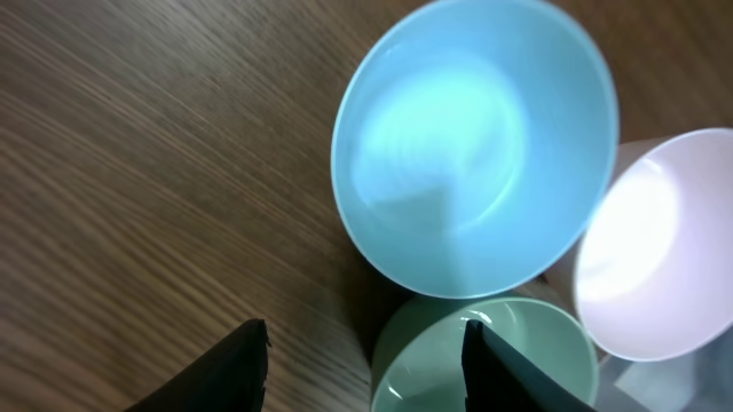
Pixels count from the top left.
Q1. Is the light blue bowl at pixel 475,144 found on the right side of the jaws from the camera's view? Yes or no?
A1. yes

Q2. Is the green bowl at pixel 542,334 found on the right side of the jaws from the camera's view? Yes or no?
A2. yes

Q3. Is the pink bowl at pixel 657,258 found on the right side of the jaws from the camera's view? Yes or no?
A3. yes

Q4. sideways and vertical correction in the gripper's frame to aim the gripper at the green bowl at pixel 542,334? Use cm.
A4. It's 9.8 cm right and 8.2 cm down in the gripper's frame.

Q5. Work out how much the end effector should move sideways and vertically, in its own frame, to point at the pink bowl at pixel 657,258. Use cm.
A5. In the tool frame, pointing the fingers straight at the pink bowl at pixel 657,258 calls for a shift of 17.8 cm right and 5.5 cm down.

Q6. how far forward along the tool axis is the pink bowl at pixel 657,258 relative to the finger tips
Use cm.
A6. I'd say 11.8 cm.

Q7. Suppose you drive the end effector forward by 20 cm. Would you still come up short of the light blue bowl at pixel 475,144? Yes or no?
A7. no

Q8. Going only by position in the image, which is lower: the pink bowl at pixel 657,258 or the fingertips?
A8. In the image, the fingertips appear lower than the pink bowl at pixel 657,258.

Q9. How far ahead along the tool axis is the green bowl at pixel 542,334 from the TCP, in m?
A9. Approximately 0.083 m.

